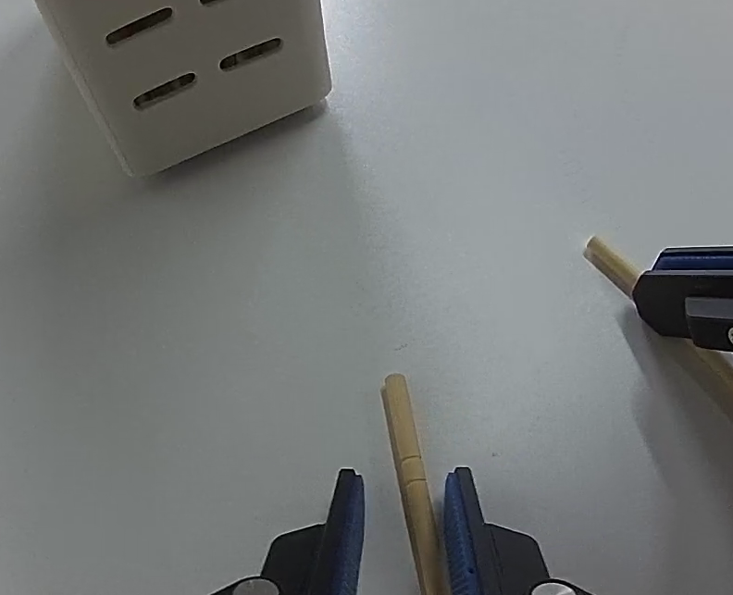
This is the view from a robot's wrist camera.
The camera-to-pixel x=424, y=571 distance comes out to 0.106 metres.
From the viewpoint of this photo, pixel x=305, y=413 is 0.128 metres away.
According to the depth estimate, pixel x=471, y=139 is 0.168 metres from the camera.
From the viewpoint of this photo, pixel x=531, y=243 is 0.148 metres away.
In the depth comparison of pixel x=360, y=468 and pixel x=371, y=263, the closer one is pixel x=360, y=468.
